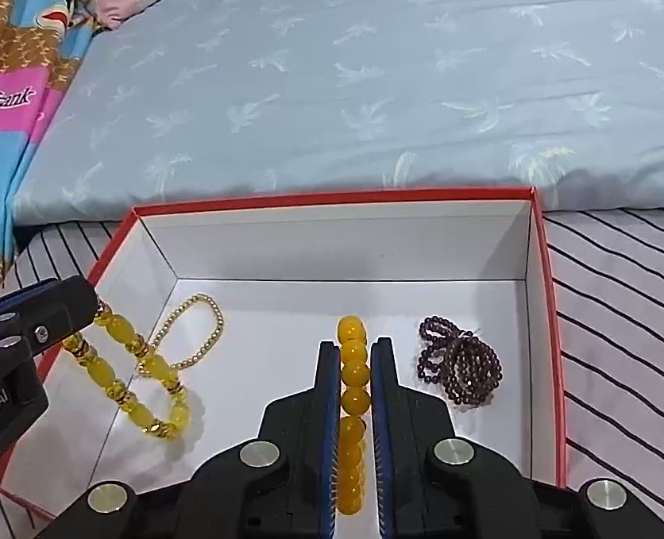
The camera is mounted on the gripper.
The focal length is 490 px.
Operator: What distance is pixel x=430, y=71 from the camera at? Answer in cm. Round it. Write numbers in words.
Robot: Thirty-six centimetres
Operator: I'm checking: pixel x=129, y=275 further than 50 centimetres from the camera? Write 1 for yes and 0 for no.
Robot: 0
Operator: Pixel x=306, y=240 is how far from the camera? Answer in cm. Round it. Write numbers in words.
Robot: Twenty-seven centimetres
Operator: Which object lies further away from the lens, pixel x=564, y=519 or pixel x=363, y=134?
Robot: Pixel x=363, y=134
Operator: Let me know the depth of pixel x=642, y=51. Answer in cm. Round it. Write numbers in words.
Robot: Thirty-three centimetres
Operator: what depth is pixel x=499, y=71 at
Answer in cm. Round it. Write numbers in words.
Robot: Thirty-five centimetres
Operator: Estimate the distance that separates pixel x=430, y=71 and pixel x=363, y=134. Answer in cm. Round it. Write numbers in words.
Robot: Ten centimetres
